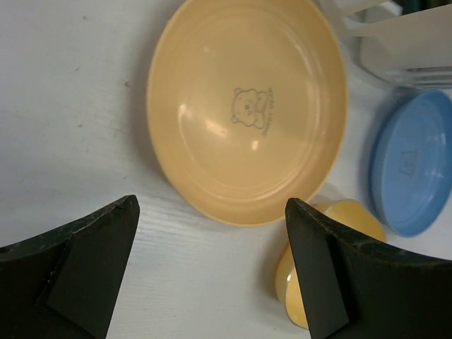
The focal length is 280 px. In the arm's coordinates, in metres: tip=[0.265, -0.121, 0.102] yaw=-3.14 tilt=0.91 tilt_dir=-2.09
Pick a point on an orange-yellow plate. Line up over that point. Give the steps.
Orange-yellow plate: pixel (247, 106)
Going straight down, the gripper lands at: (171, 187)
Error right in the picture ≈ 0.080 m
Error up in the picture ≈ 0.062 m
Picture right, in the arm's axes = (cos(yaw), sin(yaw)) = (cos(-3.14), sin(-3.14)) = (-1.000, -0.002)
Picture up, in the arm's axes = (-sin(yaw), cos(yaw)) = (0.002, -1.000)
Move = error right · picture right + error up · picture up = 0.080 · (-1.000, -0.002) + 0.062 · (0.002, -1.000) = (-0.080, -0.062) m
Goal = tip + move = (0.265, -0.121) + (-0.080, -0.062) = (0.185, -0.183) m
Distance to move = √((-0.080)² + (-0.062)²) = 0.101 m
Lined up already (within 0.02 m)? 0.101 ≥ 0.02, so no
